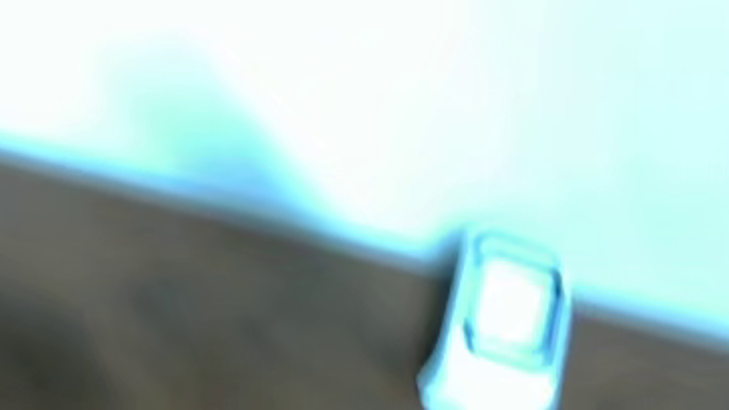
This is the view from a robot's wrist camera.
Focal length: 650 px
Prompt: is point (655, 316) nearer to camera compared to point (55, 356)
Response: nope

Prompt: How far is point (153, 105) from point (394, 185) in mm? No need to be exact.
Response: 189 millimetres

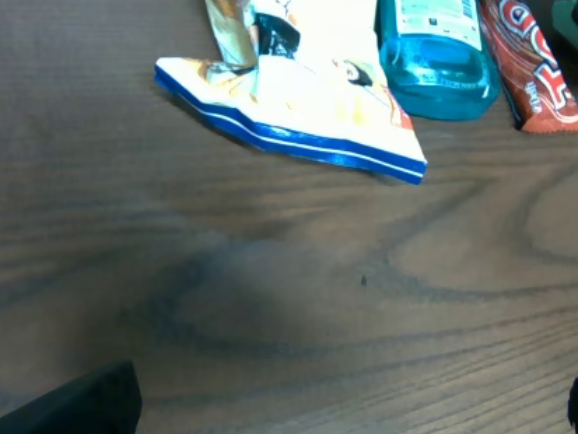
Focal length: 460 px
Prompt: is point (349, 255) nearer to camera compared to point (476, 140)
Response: yep

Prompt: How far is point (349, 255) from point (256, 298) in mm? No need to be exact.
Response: 54 millimetres

